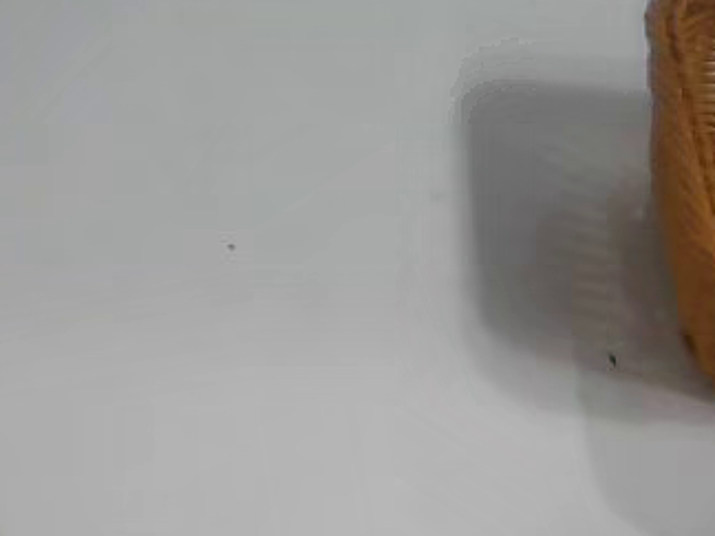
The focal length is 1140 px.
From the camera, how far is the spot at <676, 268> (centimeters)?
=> 38.4 cm
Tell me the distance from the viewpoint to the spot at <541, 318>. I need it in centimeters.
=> 42.4 cm
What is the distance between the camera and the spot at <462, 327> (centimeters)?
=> 41.9 cm
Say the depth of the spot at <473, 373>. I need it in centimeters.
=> 40.5 cm
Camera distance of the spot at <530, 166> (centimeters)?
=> 48.2 cm
